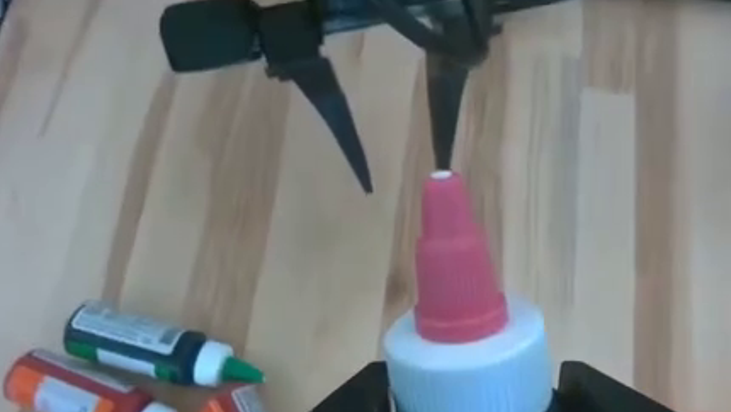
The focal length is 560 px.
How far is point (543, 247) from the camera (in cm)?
39.8
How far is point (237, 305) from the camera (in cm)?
37.3
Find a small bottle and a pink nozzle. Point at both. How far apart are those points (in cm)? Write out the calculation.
Small bottle: at (170, 353), depth ≈ 32.9 cm
Pink nozzle: at (461, 312), depth ≈ 8.6 cm
Difference in the image plane ≈ 16.0 cm
Depth difference = 32.9 − 8.6 = 24.3 cm
Straight-line distance = √(difference in the image plane² + depth difference²) = √(16.0² + 24.3²) = 29.1 cm
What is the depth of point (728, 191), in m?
0.42
